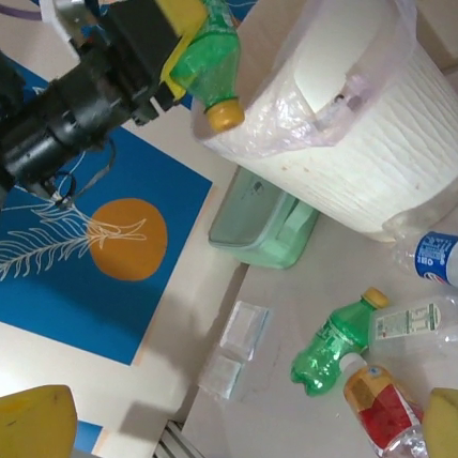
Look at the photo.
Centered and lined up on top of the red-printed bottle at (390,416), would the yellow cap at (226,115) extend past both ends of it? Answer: no
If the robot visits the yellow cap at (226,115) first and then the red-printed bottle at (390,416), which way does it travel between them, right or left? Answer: right
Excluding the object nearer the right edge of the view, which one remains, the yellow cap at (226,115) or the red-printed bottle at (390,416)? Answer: the yellow cap
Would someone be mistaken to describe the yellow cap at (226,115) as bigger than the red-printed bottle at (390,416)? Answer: yes
